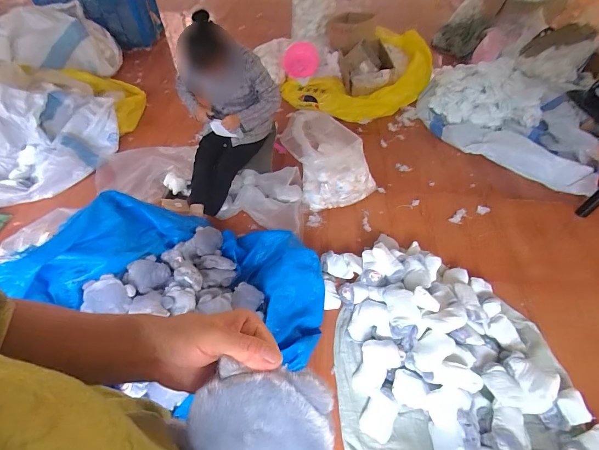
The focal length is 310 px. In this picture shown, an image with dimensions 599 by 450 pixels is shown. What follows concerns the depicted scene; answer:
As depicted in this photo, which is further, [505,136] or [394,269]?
[505,136]

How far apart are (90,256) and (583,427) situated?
1.868 metres

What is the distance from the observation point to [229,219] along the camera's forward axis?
6.125ft

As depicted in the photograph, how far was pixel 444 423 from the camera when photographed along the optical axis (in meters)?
1.100

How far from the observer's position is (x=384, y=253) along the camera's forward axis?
143.7cm

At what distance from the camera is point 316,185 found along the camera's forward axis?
5.923 ft

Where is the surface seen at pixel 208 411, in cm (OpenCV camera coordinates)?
(-6.7, 13.7, 22.7)

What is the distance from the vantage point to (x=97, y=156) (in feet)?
7.567

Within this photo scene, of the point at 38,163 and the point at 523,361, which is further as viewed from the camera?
the point at 38,163

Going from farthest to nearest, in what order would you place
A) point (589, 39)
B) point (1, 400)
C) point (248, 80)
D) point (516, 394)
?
point (589, 39), point (248, 80), point (516, 394), point (1, 400)

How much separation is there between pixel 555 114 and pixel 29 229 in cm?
295.9

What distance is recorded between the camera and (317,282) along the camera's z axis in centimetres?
139.1

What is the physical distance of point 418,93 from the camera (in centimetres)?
233.3

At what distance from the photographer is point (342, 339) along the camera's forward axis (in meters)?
1.389

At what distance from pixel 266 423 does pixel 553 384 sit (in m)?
1.264

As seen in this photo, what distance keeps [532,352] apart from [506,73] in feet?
5.745

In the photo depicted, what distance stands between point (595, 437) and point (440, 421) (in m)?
0.501

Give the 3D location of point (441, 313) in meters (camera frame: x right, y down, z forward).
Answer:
(0.550, 0.342, 1.194)

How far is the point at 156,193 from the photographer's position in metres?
2.179

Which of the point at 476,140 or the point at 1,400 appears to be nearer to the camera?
the point at 1,400

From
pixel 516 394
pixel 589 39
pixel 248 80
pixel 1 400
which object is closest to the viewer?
pixel 1 400

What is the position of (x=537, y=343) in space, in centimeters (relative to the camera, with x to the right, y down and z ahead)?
(100.2, 49.9, 130.0)

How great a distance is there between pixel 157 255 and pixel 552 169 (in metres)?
2.202
